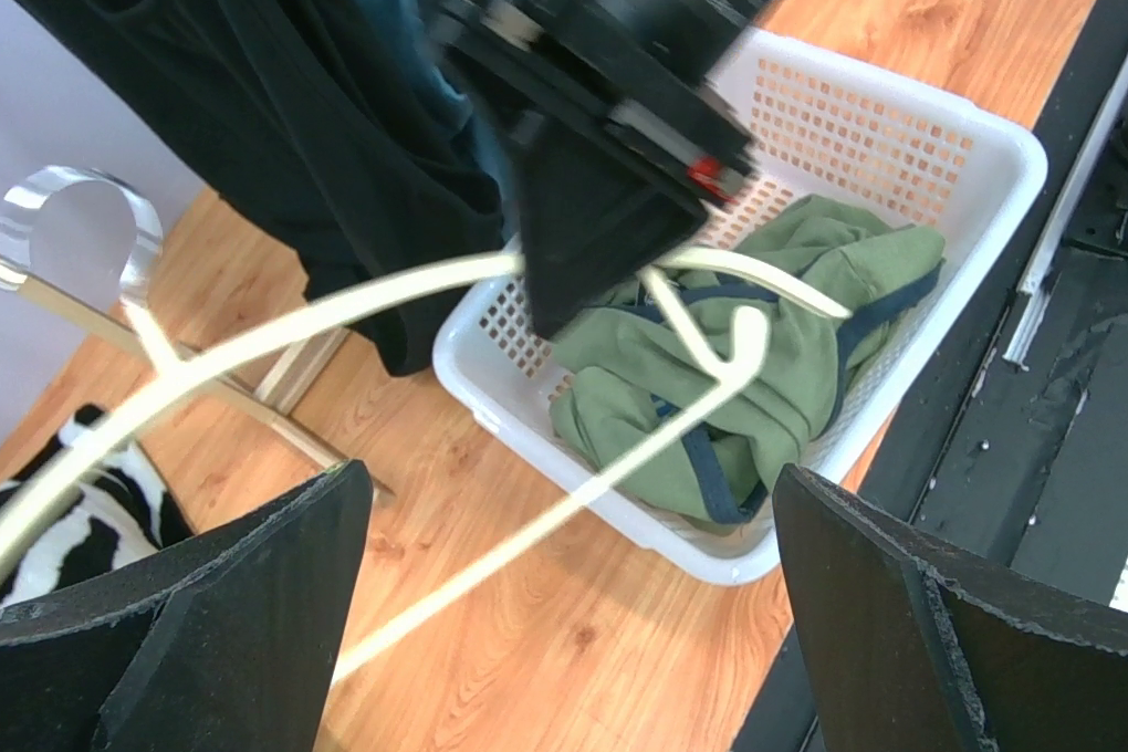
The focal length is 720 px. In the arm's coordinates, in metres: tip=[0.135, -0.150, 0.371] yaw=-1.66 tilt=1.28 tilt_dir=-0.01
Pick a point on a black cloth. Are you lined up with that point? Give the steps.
Black cloth: at (189, 66)
Where the gripper would land if lowered vertically: (709, 630)
Gap right in the picture ≈ -0.238 m
Gap up in the picture ≈ 0.266 m
Picture right, in the arm's axes = (cos(yaw), sin(yaw)) = (cos(-1.66), sin(-1.66)) = (-0.089, -0.996)
Picture up, in the arm's axes = (-sin(yaw), cos(yaw)) = (0.996, -0.089)
Move = gap right × picture right + gap up × picture up = -0.238 × (-0.089, -0.996) + 0.266 × (0.996, -0.089) = (0.286, 0.213) m
Goal = tip + move = (0.135, -0.150) + (0.286, 0.213) = (0.421, 0.063) m
Length of the move = √(0.286² + 0.213²) = 0.357 m
Lined up (within 0.02 m)? 0.357 ≥ 0.02, so no
